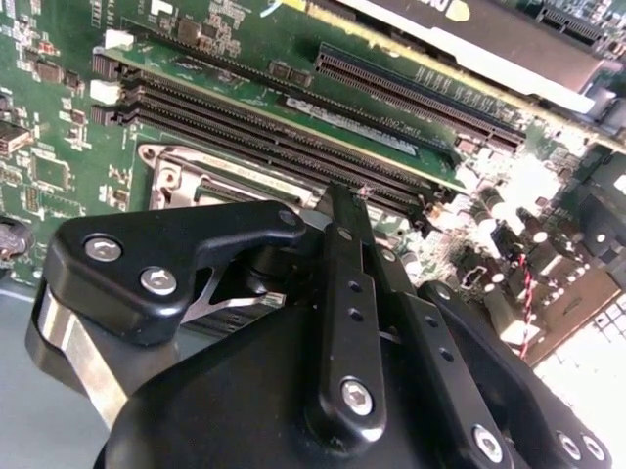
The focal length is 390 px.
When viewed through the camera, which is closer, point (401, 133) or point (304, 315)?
point (304, 315)

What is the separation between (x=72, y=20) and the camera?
5.80 inches

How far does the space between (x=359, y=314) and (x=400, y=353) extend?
15mm

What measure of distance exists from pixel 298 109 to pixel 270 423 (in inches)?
4.32

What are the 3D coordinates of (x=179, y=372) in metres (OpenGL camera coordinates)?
(-0.021, -0.023, -0.062)

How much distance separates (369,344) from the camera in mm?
75

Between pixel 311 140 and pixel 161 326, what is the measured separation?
0.383 ft

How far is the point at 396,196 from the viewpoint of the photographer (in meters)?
0.183

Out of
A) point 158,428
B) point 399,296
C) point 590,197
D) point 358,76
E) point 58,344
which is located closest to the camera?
point 158,428

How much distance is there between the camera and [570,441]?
79 mm

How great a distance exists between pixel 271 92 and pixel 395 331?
0.330ft

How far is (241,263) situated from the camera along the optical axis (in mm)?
108

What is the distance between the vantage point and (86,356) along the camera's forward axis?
2.71 inches

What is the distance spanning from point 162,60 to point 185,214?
0.073m

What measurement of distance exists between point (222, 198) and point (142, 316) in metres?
0.120

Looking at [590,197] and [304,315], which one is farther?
[590,197]

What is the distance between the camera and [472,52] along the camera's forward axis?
3.25 inches

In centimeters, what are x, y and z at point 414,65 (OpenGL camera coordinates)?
(4.0, 6.5, -15.0)

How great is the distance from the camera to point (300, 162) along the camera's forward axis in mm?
175

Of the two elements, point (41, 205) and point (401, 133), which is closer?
point (401, 133)

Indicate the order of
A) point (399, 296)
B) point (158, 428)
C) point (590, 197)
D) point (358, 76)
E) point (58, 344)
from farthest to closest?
point (590, 197), point (358, 76), point (399, 296), point (58, 344), point (158, 428)

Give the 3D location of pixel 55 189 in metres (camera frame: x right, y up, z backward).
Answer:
(-0.129, 0.022, -0.192)

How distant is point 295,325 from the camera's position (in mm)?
82
